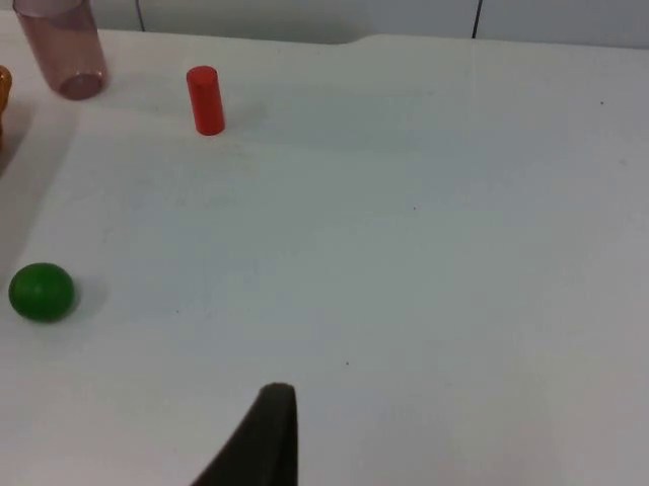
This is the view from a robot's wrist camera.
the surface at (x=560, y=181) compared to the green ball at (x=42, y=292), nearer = The green ball at (x=42, y=292)
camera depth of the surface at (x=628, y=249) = 20.4 in
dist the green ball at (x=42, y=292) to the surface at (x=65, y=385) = 2.8 in
